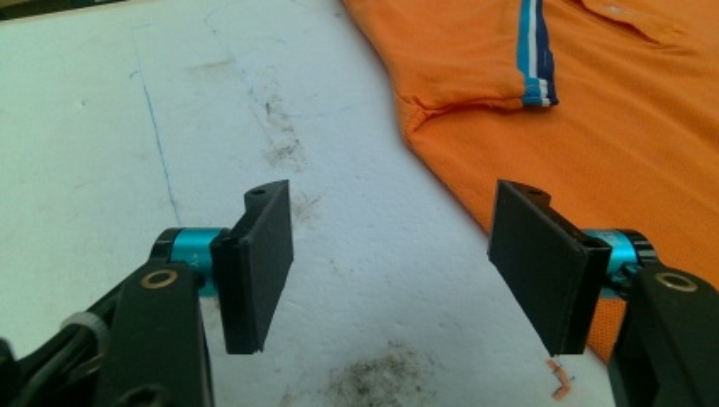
Input: I want to know how far the surface at 253,141 is from the camera. No need to be exact.
Output: 18 cm
Input: Distance between the mat at 382,379 and the surface at 434,34 please
No need to be exact.
Output: 22 cm
Input: So which is further, the surface at 77,351 or the surface at 434,34?
Output: The surface at 434,34
Input: How far does the camera sit from the mat at 382,379? No need to be exact.
Output: 11 cm
Input: Which of the surface at 68,99 and the surface at 385,297 is the camera farther from?
Output: The surface at 68,99
Input: Distance, the surface at 77,351 to the surface at 253,141? No need to be exact.
Output: 13 cm
Input: Where along the depth axis is the surface at 136,58, counting from the camera? No need to be exact.
Output: 24 cm
Input: Depth reading at the surface at 502,160? No need to be exact.
Output: 17 cm
